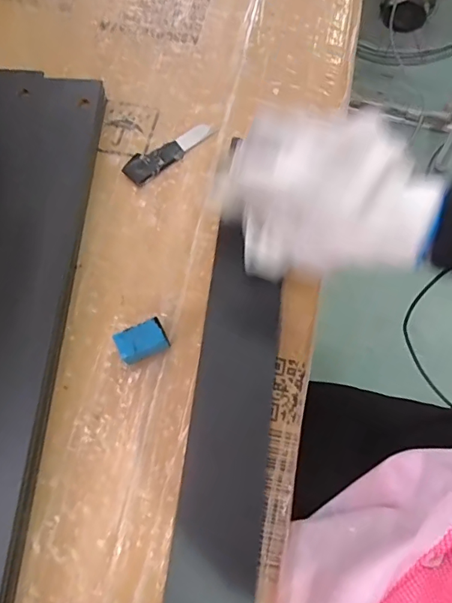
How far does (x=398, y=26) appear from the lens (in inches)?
48.63

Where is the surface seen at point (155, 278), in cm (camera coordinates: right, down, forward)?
(-6.4, -2.0, 42.3)

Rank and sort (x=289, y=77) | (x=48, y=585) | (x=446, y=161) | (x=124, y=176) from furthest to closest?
1. (x=446, y=161)
2. (x=289, y=77)
3. (x=124, y=176)
4. (x=48, y=585)

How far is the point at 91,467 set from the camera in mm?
368

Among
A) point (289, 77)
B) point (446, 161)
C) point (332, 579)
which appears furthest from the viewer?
point (446, 161)

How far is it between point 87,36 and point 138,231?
244 mm

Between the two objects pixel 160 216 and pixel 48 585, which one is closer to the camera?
pixel 48 585

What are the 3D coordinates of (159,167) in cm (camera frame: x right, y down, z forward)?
(-6.5, -13.0, 45.7)

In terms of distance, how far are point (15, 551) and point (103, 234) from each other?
26.5cm

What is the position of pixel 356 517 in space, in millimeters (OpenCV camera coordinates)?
(116, 192, 425)

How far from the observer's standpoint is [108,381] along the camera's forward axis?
1.286 ft

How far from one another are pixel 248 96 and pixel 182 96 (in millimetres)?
68

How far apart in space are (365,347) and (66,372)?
0.845 meters

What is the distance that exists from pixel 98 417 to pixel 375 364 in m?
0.856

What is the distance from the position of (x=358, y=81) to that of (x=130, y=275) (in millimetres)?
1327

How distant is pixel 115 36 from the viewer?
51.3 cm

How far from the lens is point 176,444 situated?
375 millimetres

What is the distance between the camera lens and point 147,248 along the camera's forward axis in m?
0.433

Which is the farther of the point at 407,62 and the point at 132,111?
the point at 407,62

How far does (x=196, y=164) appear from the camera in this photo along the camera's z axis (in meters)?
0.463

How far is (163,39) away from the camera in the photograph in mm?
516

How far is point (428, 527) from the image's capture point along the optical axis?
349 millimetres

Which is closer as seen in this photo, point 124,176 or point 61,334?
point 61,334
